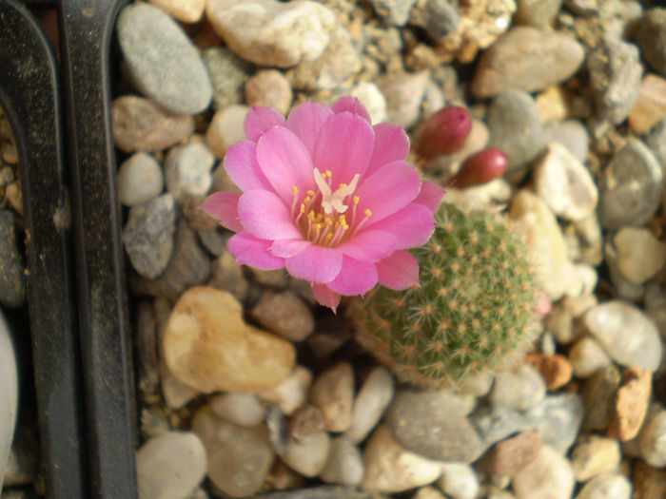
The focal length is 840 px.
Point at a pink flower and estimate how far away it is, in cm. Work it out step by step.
Location: (325, 200)
Opposite edges: (225, 156), (424, 241)
Size in pixels = √((424 - 225)² + (241 - 156)²) = 216 px
Actual size ≈ 2.9 cm
Distance from the camera = focal length × actual size / size in pixels = 840 × 2.9 / 216 = 11.3 cm
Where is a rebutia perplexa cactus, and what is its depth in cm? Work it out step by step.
Location: (454, 304)
Opposite edges: (391, 367), (519, 241)
Size in pixels = √((519 - 391)² + (367 - 241)²) = 180 px
Actual size ≈ 2.7 cm
Distance from the camera = focal length × actual size / size in pixels = 840 × 2.7 / 180 = 12.6 cm
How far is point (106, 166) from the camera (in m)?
0.127
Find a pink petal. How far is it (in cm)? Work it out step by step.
Location: (343, 147)
Opposite edges: (334, 188), (353, 114)
Size in pixels = √((353 - 334)² + (188 - 114)²) = 76 px
Actual size ≈ 1.1 cm
Distance from the camera = focal length × actual size / size in pixels = 840 × 1.1 / 76 = 12.2 cm
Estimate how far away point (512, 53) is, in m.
0.162
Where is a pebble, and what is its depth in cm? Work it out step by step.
Location: (222, 345)
Opposite edges: (169, 317), (284, 378)
Size in pixels = √((284 - 169)² + (378 - 317)²) = 130 px
Actual size ≈ 2.1 cm
Distance from the camera = focal length × actual size / size in pixels = 840 × 2.1 / 130 = 13.6 cm
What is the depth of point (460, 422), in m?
0.146
